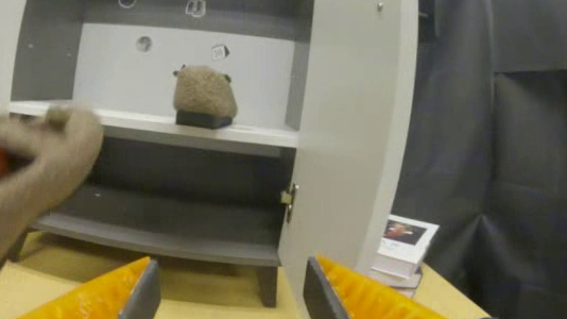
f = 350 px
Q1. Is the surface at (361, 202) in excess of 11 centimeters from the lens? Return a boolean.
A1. True

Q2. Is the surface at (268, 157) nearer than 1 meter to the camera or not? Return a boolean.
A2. True

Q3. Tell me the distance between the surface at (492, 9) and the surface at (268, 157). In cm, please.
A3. Around 103.1 centimeters, point to point.

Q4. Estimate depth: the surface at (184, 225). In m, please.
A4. I'd say 0.526 meters.

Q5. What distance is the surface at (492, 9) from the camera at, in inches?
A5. It's roughly 37.4 inches from the lens.

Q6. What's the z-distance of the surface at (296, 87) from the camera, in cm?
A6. Maybe 62.2 centimeters.

